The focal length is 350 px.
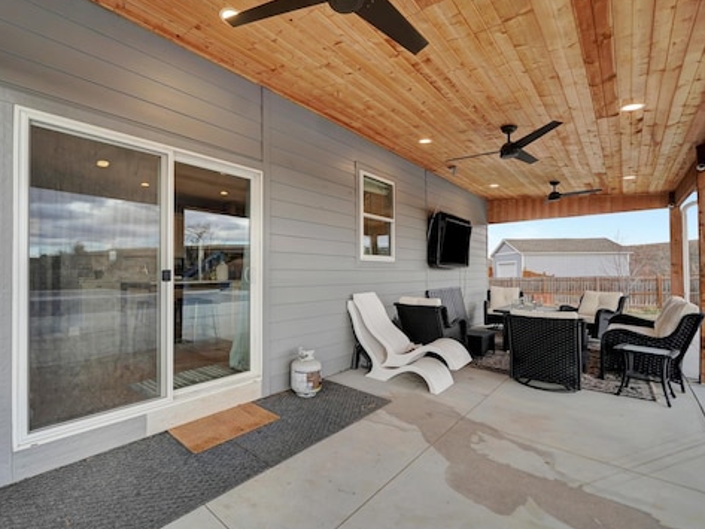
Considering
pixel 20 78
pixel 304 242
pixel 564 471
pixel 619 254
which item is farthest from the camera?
pixel 619 254

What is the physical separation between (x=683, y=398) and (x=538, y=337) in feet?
4.57

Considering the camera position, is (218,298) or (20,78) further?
(218,298)

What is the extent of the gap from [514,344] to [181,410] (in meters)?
3.79

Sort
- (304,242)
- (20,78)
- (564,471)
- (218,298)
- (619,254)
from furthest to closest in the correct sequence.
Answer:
1. (619,254)
2. (304,242)
3. (218,298)
4. (564,471)
5. (20,78)

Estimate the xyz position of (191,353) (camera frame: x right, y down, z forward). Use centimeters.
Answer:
(-147, 81, 300)

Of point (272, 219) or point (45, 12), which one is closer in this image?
point (45, 12)

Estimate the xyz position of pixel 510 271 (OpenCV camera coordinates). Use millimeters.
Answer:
(8199, 429, 20516)

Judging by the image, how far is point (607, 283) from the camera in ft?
41.1

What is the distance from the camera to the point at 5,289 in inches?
71.7

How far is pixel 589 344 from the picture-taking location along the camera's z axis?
6683mm

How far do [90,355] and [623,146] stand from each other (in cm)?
686

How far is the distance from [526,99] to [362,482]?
3.95m

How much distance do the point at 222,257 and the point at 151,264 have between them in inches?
30.3

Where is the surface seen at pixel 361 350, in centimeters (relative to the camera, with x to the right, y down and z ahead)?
(6, 115, 473)

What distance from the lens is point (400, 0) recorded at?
8.13ft

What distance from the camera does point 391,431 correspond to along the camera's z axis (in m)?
2.94

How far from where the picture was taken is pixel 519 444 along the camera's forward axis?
285cm

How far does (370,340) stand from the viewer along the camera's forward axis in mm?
4605

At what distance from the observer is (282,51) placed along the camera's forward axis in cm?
296

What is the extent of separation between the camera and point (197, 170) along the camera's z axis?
3.00 metres

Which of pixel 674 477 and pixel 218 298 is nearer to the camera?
pixel 674 477

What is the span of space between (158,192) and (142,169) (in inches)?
8.3
